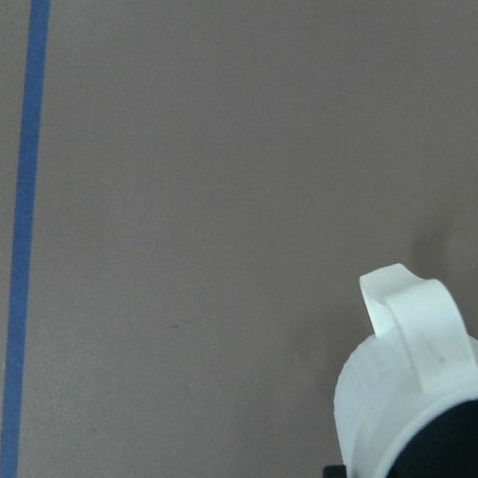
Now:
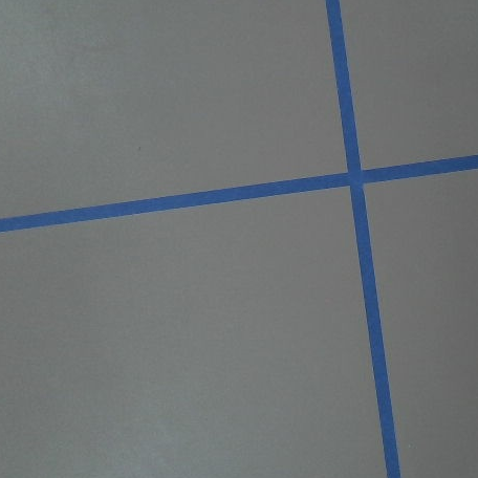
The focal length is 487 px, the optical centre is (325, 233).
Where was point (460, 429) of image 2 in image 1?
[116, 339]
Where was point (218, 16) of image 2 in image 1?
out of view
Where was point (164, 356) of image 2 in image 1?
out of view
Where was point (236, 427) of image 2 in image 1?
out of view
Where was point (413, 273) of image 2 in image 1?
[97, 102]
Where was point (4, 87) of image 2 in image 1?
out of view
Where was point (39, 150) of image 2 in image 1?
out of view
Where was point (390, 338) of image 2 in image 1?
[47, 188]
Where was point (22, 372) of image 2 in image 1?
out of view
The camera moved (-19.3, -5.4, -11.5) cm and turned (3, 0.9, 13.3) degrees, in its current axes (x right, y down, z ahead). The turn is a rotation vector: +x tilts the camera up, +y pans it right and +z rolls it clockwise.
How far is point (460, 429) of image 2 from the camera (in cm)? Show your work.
In image 1: (116, 339)
Lens distortion: small
With the camera's turn undone = (116, 339) rotated by (-3, -0.9, -13.3) degrees = (137, 414)
Parallax in x = 137 - 460 = -323 px
Pixels from centre = 137 - 325 = -188 px
Depth = (focal length · move right - pixels from centre · move ahead) / parallax = (487 · (-19.3) - (-188) · (-11.5)) / (-323) = (-9399.1 - 2162) / (-323) = -11561.1 / (-323) = 35.8 cm
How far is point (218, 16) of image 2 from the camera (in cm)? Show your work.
In image 1: out of view, so can't triangulate
Depth by eye ≈ 36.4 cm
